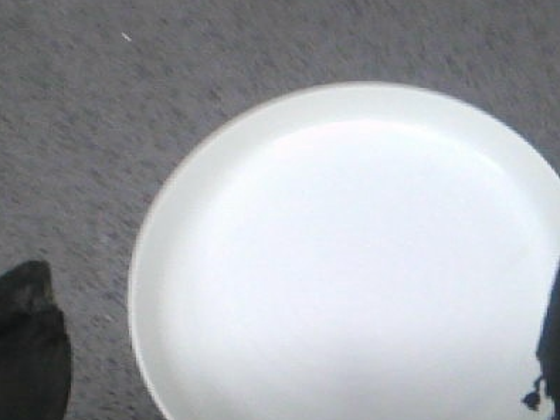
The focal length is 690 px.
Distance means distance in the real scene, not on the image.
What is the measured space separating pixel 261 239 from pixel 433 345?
0.291ft

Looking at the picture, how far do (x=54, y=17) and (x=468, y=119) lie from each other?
9.86 inches

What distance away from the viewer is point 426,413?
27.4cm

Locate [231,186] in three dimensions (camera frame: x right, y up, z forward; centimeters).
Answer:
(-2.3, 1.1, 32.9)

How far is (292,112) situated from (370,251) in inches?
3.07

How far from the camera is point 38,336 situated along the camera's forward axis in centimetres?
9.4

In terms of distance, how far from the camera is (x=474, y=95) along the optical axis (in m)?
0.345

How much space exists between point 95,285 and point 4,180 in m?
0.080

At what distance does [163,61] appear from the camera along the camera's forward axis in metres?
0.383

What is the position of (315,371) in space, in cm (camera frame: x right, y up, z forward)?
(1.5, -6.5, 28.8)

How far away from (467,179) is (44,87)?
0.231m

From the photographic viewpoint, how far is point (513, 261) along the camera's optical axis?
0.297 meters

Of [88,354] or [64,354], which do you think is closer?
[64,354]

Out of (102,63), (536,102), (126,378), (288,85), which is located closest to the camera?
(126,378)

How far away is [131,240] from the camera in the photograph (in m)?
0.332

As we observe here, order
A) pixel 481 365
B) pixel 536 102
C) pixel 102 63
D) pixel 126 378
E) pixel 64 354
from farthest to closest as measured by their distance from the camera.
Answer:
1. pixel 102 63
2. pixel 536 102
3. pixel 126 378
4. pixel 481 365
5. pixel 64 354

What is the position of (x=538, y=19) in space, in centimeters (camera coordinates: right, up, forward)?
(13.9, 10.2, 36.3)

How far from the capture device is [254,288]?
309mm

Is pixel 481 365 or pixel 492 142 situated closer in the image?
pixel 481 365

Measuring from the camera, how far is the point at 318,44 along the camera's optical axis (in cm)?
37.5

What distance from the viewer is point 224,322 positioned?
302 millimetres

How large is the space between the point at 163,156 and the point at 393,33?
14.0 cm

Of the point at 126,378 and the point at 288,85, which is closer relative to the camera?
the point at 126,378
